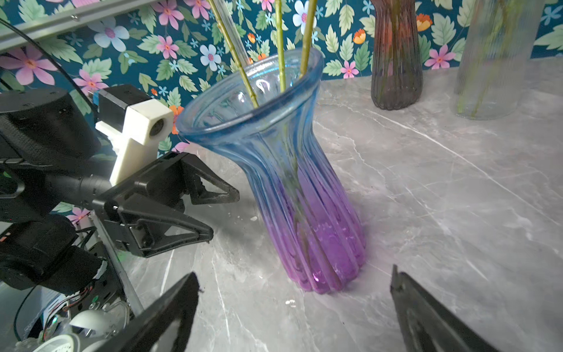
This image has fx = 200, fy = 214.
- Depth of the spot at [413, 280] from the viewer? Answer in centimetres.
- 8.5 centimetres
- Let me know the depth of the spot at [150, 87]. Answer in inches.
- 25.8 inches
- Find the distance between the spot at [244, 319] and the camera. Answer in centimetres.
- 24.0 centimetres
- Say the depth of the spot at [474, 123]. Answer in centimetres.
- 33.1 centimetres
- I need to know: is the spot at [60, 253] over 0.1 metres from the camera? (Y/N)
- Y
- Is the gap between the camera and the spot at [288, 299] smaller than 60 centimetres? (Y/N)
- Y
